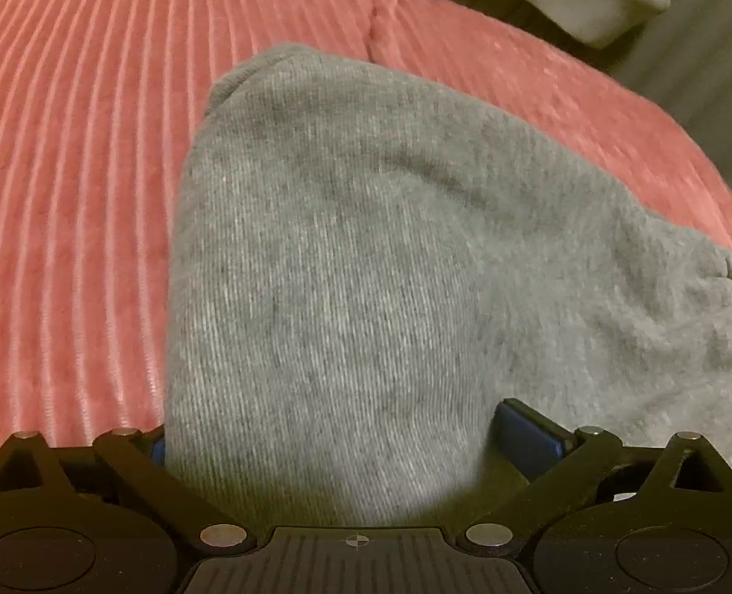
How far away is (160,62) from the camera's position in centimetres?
22.7

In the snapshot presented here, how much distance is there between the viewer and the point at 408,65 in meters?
0.321

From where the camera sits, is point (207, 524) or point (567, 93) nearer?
point (207, 524)

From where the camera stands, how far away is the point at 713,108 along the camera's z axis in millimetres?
1066

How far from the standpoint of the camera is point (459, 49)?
381 millimetres

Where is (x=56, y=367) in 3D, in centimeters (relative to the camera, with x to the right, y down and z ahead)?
(-11.2, 2.5, 13.8)

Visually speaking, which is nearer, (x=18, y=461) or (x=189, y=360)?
(x=18, y=461)

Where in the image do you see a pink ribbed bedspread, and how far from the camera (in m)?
[22,138], 0.173 m

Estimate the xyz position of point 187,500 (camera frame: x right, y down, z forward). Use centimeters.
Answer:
(-3.1, 3.6, 7.0)

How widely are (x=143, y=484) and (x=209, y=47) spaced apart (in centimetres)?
26.8

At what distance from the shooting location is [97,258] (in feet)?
0.541

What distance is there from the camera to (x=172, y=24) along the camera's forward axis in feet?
0.827

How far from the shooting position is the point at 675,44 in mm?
1161

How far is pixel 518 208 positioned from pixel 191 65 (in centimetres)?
20.1

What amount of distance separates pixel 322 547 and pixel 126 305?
137 millimetres

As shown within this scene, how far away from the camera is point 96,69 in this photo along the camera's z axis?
0.207 m

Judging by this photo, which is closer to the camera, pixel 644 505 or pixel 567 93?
pixel 644 505

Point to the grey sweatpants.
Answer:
(384, 271)

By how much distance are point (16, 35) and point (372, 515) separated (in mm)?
343
